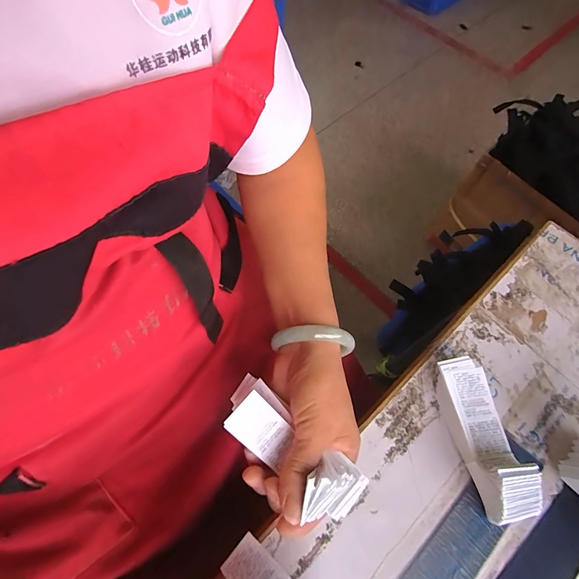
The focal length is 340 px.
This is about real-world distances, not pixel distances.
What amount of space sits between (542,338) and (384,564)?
0.255 m

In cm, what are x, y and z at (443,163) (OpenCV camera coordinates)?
(62.5, -51.2, 139.3)

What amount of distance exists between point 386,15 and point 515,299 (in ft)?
6.962

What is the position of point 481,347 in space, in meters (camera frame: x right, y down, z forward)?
(0.188, 0.057, 0.337)

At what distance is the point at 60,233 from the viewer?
0.149 m

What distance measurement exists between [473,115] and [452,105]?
103 millimetres

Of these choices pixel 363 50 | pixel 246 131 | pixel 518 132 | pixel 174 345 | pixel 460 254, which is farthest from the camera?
pixel 363 50

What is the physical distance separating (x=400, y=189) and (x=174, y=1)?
133.9 centimetres

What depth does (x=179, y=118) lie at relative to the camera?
18.4cm

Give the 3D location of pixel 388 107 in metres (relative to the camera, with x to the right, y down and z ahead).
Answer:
(0.442, -0.811, 1.531)

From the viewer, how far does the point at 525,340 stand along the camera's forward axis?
13.46 inches

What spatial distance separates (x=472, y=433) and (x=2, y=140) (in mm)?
348

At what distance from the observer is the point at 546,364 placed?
1.091 ft

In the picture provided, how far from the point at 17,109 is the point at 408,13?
2.243 meters

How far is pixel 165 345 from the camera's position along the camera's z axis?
266 mm

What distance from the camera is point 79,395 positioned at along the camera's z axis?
230 millimetres

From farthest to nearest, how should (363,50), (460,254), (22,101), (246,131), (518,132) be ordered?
1. (363,50)
2. (518,132)
3. (460,254)
4. (246,131)
5. (22,101)

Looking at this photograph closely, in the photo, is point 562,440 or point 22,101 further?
point 562,440

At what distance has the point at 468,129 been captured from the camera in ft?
4.734

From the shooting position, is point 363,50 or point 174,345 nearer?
point 174,345

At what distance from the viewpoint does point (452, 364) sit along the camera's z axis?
30.4 cm

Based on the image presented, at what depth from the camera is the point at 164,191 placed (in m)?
0.200

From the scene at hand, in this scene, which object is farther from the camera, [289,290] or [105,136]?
[289,290]
